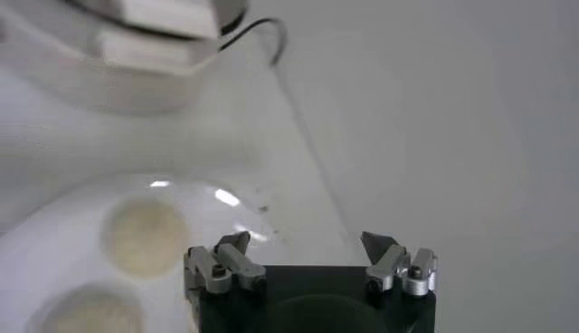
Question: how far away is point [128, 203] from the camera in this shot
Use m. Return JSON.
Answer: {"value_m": 0.329}

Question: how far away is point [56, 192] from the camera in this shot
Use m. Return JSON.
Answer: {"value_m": 0.311}

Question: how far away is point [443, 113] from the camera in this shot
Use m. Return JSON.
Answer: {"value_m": 0.391}

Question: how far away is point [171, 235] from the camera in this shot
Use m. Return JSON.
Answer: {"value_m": 0.348}

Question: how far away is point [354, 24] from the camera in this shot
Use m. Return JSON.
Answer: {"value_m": 0.483}

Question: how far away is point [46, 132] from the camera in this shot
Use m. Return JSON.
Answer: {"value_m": 0.333}

